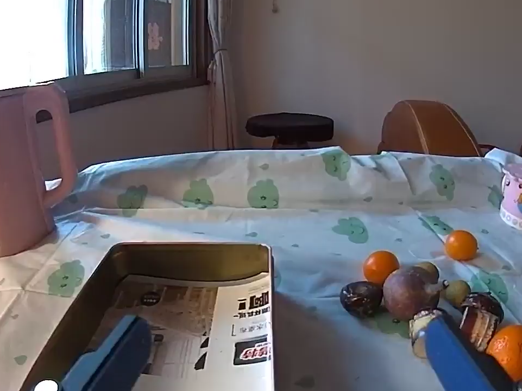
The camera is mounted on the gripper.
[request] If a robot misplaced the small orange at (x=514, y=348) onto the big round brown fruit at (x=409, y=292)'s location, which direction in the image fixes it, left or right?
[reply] right
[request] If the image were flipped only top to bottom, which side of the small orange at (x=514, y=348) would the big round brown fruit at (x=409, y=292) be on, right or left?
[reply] left
